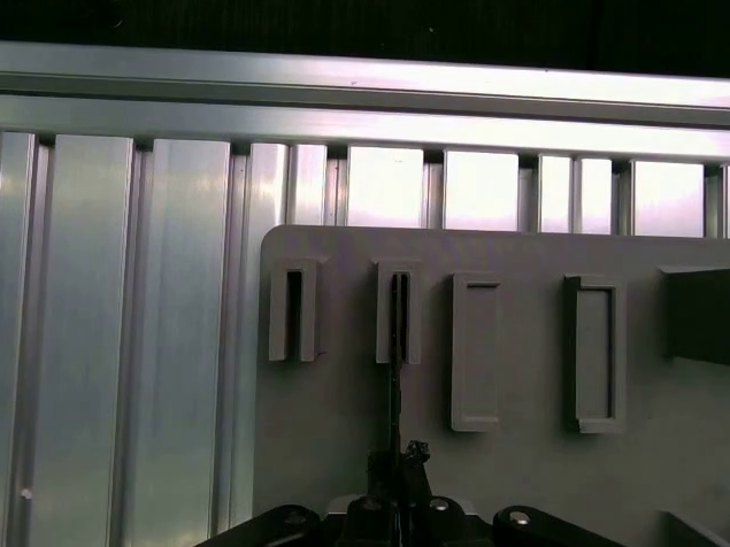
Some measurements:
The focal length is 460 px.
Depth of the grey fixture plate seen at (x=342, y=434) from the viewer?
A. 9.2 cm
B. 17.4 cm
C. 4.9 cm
B
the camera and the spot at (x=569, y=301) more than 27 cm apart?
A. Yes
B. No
B
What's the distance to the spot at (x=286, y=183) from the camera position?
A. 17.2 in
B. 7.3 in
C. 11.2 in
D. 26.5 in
B
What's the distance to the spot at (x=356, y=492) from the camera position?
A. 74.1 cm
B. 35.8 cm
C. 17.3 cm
C
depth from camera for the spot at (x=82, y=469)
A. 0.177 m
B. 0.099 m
A
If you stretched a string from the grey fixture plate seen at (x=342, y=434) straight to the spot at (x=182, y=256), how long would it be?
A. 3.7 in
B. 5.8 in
A
